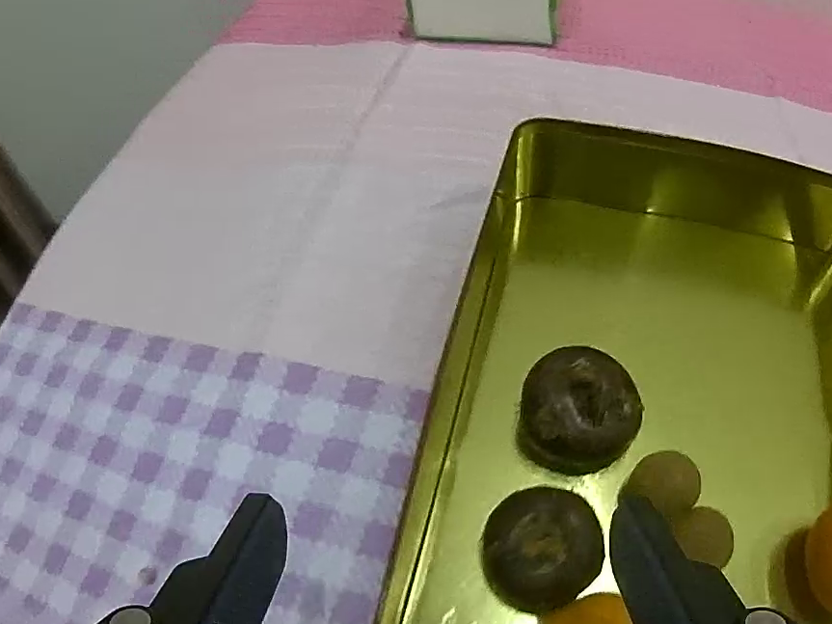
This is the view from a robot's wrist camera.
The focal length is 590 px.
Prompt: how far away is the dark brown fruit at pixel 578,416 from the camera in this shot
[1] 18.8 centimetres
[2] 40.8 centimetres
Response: [1] 18.8 centimetres

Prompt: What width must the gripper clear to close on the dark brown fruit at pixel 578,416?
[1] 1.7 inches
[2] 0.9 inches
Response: [1] 1.7 inches

